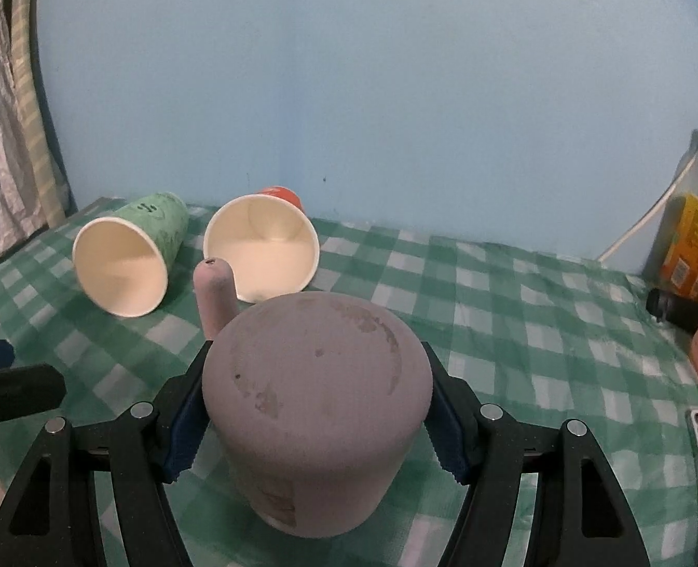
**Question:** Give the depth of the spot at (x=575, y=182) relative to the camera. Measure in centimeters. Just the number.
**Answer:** 29.2

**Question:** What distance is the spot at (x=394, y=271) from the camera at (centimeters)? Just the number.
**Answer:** 29.9

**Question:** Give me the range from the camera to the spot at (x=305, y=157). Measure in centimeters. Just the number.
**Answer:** 35.0

